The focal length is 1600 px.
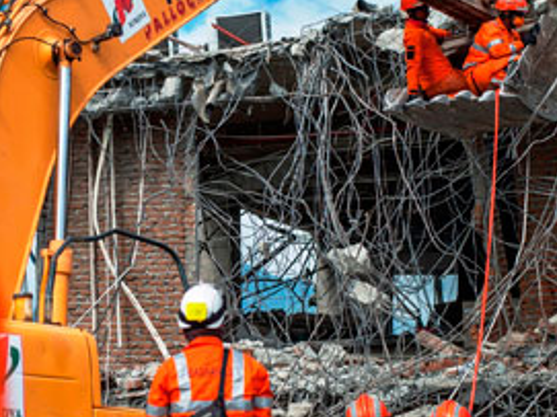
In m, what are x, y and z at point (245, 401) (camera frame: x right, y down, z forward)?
(-0.18, 1.06, 8.84)

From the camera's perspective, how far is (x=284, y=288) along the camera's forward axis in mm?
17763

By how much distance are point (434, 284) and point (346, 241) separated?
6.15ft

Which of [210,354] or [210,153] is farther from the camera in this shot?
[210,153]

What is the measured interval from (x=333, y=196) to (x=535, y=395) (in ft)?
12.8

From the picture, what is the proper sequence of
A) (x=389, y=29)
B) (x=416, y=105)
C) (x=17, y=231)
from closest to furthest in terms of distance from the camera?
1. (x=17, y=231)
2. (x=416, y=105)
3. (x=389, y=29)

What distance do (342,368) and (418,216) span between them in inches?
146

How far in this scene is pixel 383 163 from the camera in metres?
18.6

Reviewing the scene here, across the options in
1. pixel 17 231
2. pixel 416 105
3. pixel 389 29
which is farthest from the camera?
pixel 389 29

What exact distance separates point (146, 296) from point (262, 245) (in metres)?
1.44

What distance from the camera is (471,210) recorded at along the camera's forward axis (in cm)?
1774

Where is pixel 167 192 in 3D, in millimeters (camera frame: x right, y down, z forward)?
(-1272, -188, 18346)

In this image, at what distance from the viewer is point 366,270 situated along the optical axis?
55.2 ft

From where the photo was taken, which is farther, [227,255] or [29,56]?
[227,255]

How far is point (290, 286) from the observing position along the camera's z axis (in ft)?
57.7

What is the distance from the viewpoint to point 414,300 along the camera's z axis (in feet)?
57.2

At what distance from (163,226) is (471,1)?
6.50 m

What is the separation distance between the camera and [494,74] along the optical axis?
1276 cm

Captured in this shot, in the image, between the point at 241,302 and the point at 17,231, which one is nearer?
the point at 17,231

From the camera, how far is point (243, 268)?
1804cm

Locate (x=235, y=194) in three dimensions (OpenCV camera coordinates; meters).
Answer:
(-0.50, -0.17, 18.46)

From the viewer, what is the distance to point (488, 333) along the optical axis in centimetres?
1672

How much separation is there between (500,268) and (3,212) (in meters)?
9.77
